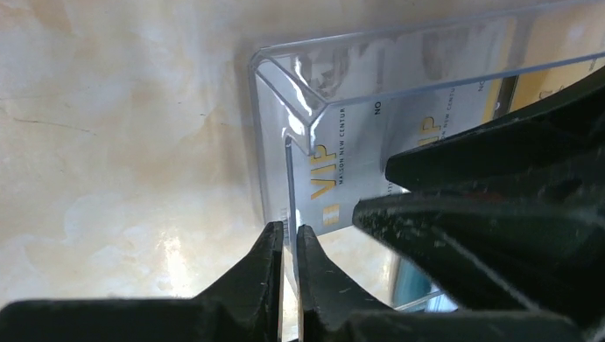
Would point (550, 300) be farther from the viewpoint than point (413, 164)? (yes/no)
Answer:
no
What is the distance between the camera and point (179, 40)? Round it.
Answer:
roughly 13 cm
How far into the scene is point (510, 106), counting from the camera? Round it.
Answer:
roughly 20 cm
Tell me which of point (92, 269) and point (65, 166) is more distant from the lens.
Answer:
point (92, 269)
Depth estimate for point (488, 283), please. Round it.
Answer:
roughly 12 cm
